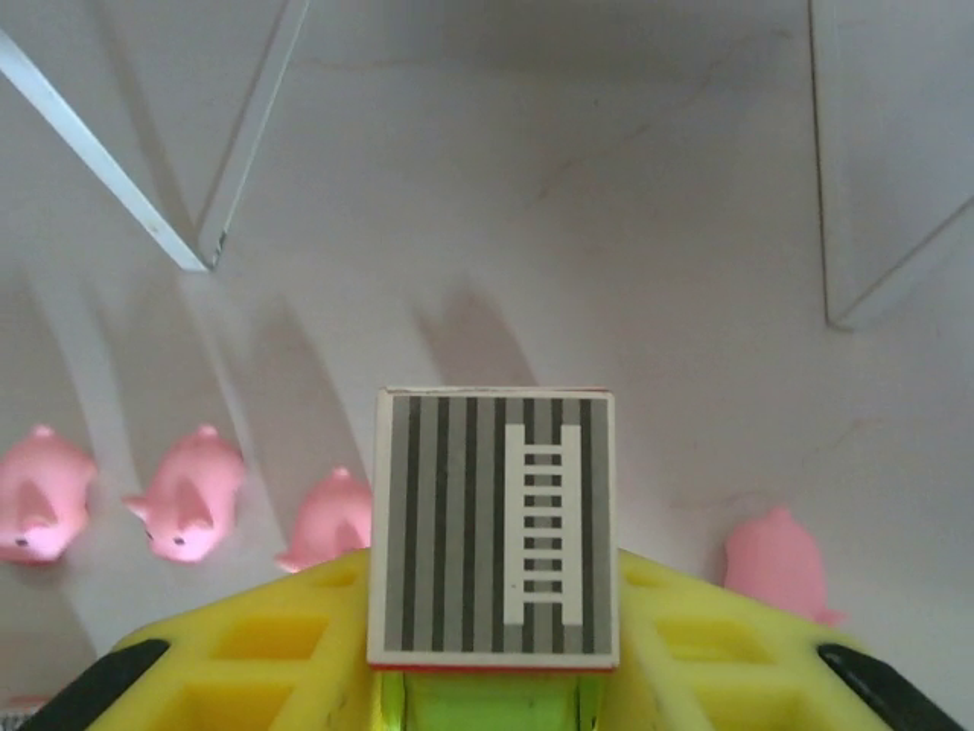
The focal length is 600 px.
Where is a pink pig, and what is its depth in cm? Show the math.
Position in the image: (184, 510)
Edge pixels: (160, 465), (228, 533)
Apparent size = sqrt((228 - 160)^2 + (533 - 465)^2) = 96 px
Real size ≈ 3.4 cm
Depth = focal length * real size / apparent size = 600 * 3.4 / 96 = 21.2 cm
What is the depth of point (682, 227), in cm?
26.9
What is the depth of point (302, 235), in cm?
27.7
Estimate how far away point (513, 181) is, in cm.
28.3
